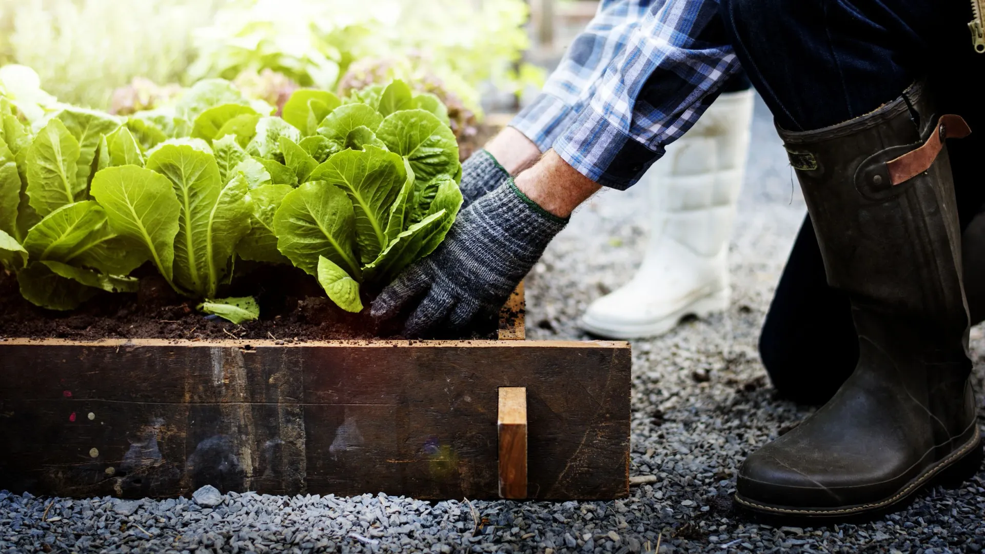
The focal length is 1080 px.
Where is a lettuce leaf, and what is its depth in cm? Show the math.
Position in the image: (202, 216)
Edges: (190, 147), (214, 295)
Span in pixels = sqrt((214 - 190)^2 + (295 - 147)^2) = 150 px
Physical span ≈ 15.8 cm
Distance from the camera = focal length * physical span / span in pixels = 1080 * 15.8 / 150 = 113.8 cm
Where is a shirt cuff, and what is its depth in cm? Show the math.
Position in the image: (605, 151)
Edges: (564, 133), (646, 170)
Span in pixels = sqrt((646 - 564)^2 + (170 - 133)^2) = 90 px
Physical span ≈ 9.2 cm
Distance from the camera = focal length * physical span / span in pixels = 1080 * 9.2 / 90 = 110.4 cm
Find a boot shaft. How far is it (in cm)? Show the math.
Position in the image: (885, 214)
Edges: (849, 121), (934, 332)
Span in pixels = sqrt((934 - 849)^2 + (332 - 121)^2) = 227 px
Physical span ≈ 22.4 cm
Distance from the camera = focal length * physical span / span in pixels = 1080 * 22.4 / 227 = 106.6 cm
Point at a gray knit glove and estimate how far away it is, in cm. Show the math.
Position in the image: (472, 265)
Edges: (379, 318), (541, 208)
Span in pixels = sqrt((541 - 379)^2 + (318 - 208)^2) = 196 px
Physical span ≈ 20.2 cm
Distance from the camera = focal length * physical span / span in pixels = 1080 * 20.2 / 196 = 111.3 cm
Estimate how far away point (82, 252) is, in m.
1.16
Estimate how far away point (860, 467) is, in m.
1.10
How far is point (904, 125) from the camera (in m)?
1.04
